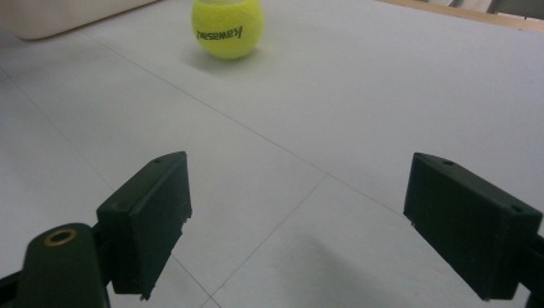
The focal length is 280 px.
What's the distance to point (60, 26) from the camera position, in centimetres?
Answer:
32.7 cm
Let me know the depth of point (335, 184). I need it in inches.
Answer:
6.5 in
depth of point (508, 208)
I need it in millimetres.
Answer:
63 mm
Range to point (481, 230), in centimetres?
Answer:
6.9 cm
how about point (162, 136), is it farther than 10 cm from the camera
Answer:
Yes
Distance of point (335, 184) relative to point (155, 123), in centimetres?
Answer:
14.0 cm
